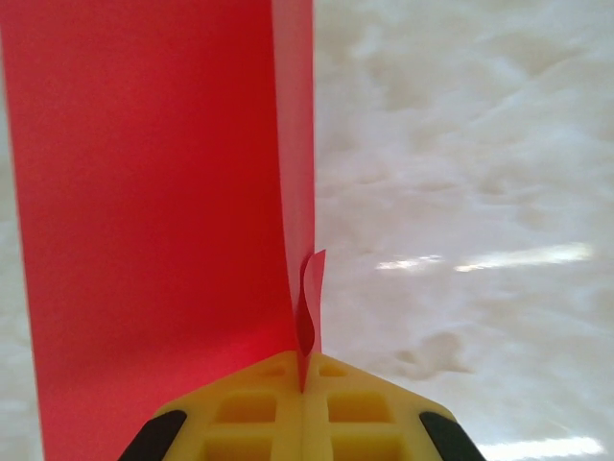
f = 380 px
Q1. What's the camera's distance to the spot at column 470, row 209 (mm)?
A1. 234

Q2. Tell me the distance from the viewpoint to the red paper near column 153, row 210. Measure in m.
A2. 0.234

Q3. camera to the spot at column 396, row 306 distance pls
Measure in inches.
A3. 9.4

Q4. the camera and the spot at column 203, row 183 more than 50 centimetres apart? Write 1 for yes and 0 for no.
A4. 0

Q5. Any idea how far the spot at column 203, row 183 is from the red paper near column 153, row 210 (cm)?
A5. 3.6

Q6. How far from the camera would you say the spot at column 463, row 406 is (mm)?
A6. 230

